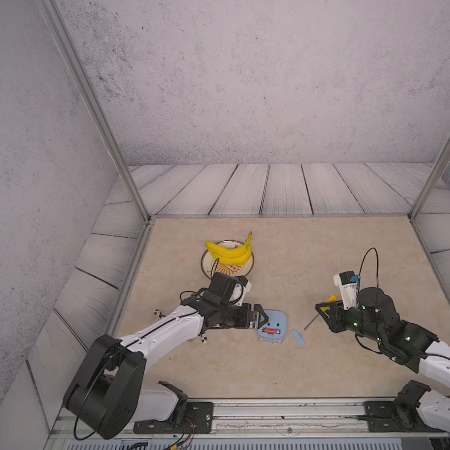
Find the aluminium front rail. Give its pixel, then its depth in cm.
(347, 420), 75.0 cm
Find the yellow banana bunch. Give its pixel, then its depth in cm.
(235, 256), 104.1 cm
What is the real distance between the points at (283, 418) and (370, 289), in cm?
43.0
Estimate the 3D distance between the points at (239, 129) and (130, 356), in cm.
78.6
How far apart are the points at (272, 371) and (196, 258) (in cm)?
49.8
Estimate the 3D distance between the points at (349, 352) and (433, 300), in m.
0.367
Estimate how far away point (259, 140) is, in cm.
101.0
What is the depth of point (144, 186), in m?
1.153
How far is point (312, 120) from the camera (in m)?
0.957
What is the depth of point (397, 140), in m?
1.006
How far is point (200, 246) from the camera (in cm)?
112.6
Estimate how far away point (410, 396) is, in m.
0.655
